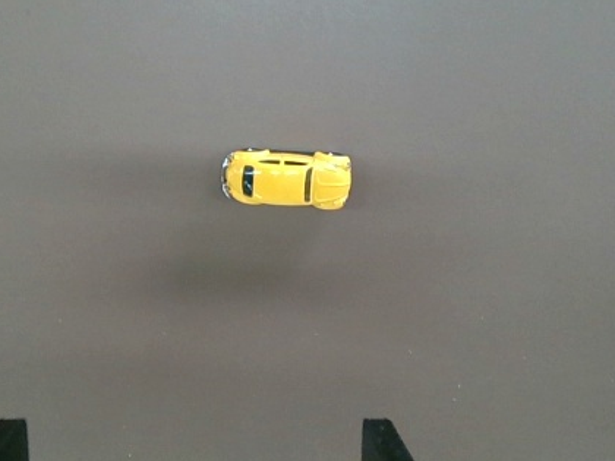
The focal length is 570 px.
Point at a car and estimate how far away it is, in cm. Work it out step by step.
Location: (287, 179)
Edges: (221, 174), (352, 182)
Size in pixels = sqrt((352 - 221)^2 + (182 - 174)^2) = 131 px
Actual size ≈ 11.2 cm
Distance = focal length * actual size / size in pixels = 570 * 11.2 / 131 = 48.7 cm
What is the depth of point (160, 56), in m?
0.48
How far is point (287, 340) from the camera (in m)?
0.55
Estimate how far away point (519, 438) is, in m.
0.56
